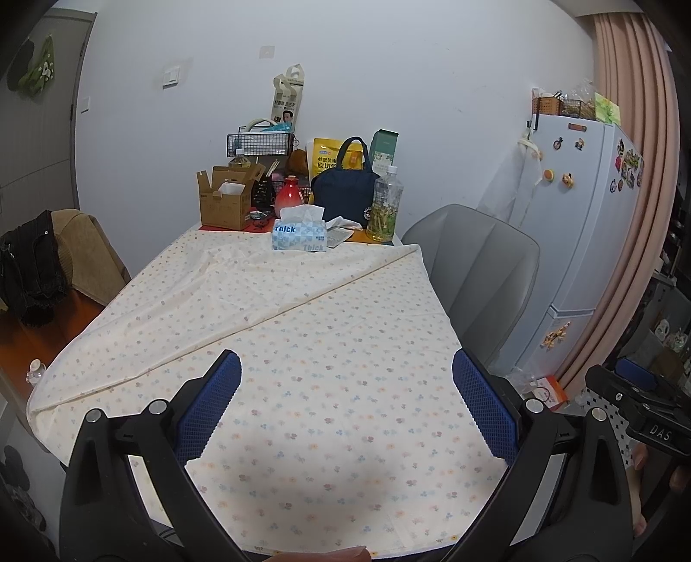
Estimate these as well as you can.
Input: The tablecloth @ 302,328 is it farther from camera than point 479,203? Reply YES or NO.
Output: NO.
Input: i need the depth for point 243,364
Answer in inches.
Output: Roughly 13.3 inches.
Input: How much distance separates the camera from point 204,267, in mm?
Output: It's about 514 millimeters away.
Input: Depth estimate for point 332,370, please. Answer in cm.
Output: I'd estimate 35.5 centimeters.
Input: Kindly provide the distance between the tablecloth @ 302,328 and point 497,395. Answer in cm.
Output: Around 37.6 centimeters.
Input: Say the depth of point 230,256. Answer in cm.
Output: That's 57.6 centimeters.
